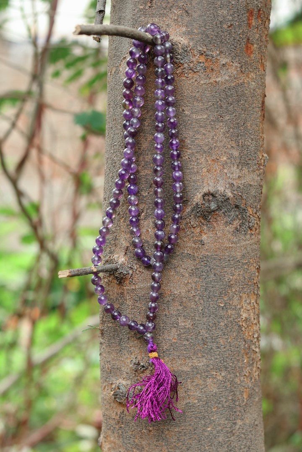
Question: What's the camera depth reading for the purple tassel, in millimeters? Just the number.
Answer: 480

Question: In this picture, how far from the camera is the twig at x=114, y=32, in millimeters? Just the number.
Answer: 436

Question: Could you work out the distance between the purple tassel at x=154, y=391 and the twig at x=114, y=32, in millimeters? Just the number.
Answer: 248

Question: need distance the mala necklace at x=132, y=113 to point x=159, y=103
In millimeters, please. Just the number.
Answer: 22

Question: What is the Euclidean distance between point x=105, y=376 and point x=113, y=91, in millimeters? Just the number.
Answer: 221

